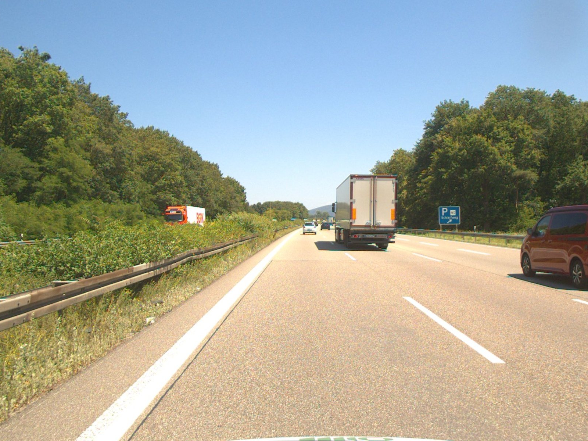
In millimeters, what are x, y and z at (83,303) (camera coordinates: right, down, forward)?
(-2992, 1133, 8582)

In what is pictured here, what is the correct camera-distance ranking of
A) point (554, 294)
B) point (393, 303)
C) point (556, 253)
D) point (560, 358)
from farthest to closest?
1. point (556, 253)
2. point (554, 294)
3. point (393, 303)
4. point (560, 358)

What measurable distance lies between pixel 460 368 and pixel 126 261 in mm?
6248

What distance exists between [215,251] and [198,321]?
11320 mm

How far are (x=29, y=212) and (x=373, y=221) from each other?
39371mm

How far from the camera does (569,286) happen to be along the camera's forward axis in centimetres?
1451

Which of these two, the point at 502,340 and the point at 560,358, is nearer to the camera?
the point at 560,358

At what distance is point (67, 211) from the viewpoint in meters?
67.6

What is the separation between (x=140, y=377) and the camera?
586 centimetres

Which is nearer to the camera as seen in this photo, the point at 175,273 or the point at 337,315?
the point at 337,315

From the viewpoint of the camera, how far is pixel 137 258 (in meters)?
11.5

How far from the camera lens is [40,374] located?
5567 mm

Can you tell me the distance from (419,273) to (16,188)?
65.4 m

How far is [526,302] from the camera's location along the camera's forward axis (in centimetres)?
1140

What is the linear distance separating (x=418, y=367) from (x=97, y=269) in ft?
19.0

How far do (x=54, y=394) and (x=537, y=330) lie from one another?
253 inches

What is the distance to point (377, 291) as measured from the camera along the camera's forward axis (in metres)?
13.1

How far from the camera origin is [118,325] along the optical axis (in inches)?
334

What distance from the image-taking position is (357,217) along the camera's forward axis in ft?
103

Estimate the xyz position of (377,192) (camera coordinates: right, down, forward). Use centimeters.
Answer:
(443, -141, 3133)

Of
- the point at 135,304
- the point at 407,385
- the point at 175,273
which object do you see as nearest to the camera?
the point at 407,385

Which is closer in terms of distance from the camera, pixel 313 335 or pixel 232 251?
pixel 313 335

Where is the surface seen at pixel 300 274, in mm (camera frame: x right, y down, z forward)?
(204, 1500, 17393)
